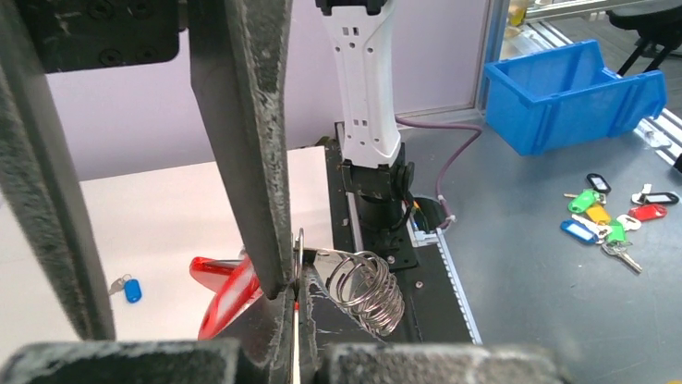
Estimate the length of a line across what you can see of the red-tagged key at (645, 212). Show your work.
Real size ~ 5.0 cm
Endpoints: (630, 216), (667, 208)
Size in the image = sqrt((667 - 630)**2 + (216 - 208)**2) = 38 px
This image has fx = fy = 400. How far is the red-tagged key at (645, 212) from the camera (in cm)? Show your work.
Depth = focal length * real size / size in the image = 400 * 5.0 / 38 = 52.6 cm
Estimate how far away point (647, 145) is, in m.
0.65
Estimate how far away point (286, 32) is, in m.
0.08
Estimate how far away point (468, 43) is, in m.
0.74
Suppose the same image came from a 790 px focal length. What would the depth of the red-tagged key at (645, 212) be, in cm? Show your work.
Depth = focal length * real size / size in the image = 790 * 5.0 / 38 = 103.9 cm
